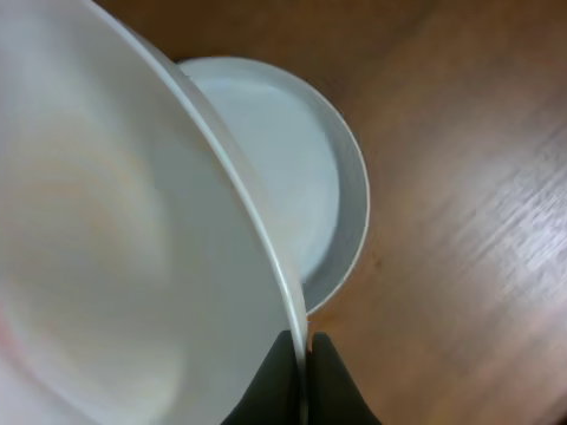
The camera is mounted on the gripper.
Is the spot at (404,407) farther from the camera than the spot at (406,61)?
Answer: yes
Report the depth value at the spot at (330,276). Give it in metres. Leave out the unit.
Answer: 0.28
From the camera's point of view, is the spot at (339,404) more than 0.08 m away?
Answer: no
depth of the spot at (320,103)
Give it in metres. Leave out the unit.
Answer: 0.26
